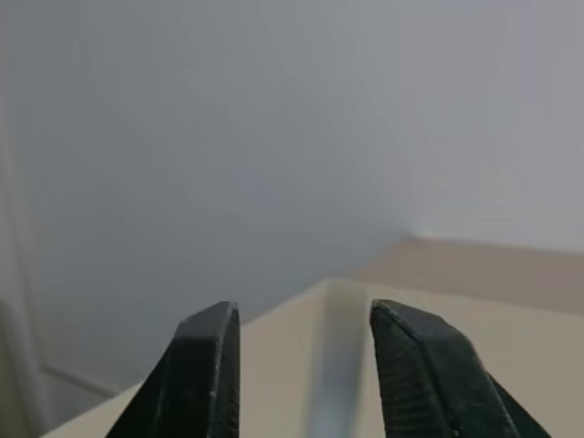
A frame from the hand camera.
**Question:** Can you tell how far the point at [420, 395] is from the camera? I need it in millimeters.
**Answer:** The point at [420, 395] sits about 72 millimeters away.

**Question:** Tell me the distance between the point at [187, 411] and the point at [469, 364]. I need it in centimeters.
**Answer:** Around 3.6 centimeters.

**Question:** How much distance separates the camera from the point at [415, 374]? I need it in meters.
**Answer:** Roughly 0.074 meters.

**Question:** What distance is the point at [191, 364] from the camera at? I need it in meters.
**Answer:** Its depth is about 0.072 meters.

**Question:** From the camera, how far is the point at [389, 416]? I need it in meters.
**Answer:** 0.087 meters.

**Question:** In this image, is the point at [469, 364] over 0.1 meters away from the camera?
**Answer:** No.

